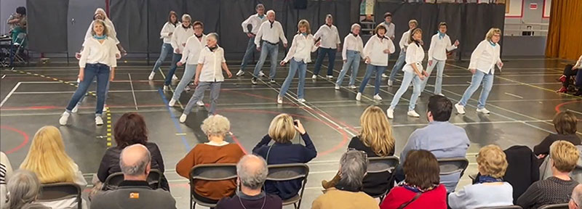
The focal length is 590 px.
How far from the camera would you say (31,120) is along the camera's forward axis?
10.6 m

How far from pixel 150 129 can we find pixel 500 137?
609 cm

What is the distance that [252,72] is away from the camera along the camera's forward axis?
1895 centimetres

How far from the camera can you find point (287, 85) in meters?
12.9

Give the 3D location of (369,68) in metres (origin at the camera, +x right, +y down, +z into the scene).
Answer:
(1.81, -0.83, 13.57)

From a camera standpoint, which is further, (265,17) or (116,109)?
(265,17)

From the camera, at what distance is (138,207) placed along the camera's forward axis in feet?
13.3

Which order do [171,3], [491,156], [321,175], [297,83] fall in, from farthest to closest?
[171,3]
[297,83]
[321,175]
[491,156]

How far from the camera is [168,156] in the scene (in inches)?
333

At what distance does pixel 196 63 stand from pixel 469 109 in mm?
6009

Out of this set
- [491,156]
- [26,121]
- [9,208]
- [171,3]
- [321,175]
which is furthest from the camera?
[171,3]

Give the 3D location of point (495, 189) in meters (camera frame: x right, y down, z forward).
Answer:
(1.59, 0.66, 4.60)

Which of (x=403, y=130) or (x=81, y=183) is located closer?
(x=81, y=183)

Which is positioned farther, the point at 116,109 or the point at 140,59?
the point at 140,59

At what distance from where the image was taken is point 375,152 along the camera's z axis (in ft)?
18.8

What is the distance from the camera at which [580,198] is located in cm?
422

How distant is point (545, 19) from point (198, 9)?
1643 cm

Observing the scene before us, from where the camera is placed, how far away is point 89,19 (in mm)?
21000

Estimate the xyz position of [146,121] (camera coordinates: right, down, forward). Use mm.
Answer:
(-2637, 312, 10797)

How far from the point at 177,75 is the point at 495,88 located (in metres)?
9.06

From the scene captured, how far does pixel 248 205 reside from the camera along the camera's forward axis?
418 centimetres

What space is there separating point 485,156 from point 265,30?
11.6 m

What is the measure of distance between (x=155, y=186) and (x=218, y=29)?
17.1 m
